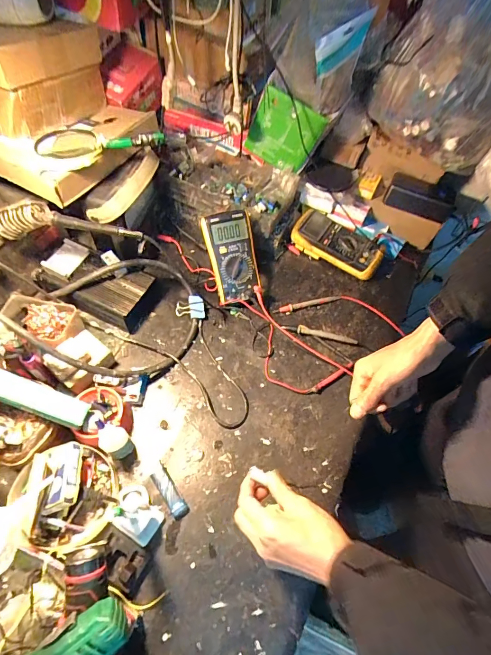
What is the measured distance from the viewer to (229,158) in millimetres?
818

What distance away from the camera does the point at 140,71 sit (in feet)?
2.262

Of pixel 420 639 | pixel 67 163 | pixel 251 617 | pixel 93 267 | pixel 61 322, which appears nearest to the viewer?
pixel 420 639

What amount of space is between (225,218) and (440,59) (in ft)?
1.291

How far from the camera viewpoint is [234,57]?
56.0 cm

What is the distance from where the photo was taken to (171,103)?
63.2cm

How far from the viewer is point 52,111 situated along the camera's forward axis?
58.6 cm

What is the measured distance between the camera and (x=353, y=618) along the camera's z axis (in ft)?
1.072

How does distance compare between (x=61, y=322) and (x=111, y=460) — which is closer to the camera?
(x=111, y=460)

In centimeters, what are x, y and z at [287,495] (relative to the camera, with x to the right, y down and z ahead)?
(5.0, 20.0, 43.6)

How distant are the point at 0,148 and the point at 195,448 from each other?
534 mm

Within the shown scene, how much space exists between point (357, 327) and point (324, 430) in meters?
0.213

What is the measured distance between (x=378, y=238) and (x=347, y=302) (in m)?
0.153

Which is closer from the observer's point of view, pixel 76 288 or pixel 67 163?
pixel 67 163

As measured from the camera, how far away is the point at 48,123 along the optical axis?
59.4 cm

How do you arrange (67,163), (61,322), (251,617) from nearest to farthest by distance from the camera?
(251,617) < (67,163) < (61,322)

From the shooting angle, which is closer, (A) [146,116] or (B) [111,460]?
(B) [111,460]

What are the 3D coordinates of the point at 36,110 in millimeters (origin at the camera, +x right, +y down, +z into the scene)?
(-313, -324, 550)

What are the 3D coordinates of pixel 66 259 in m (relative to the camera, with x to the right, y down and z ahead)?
(-0.321, -0.121, 0.659)

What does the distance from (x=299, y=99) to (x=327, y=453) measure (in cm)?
58.0

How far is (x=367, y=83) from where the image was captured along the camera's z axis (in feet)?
2.245

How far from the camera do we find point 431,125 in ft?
1.889

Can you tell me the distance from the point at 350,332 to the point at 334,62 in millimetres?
438
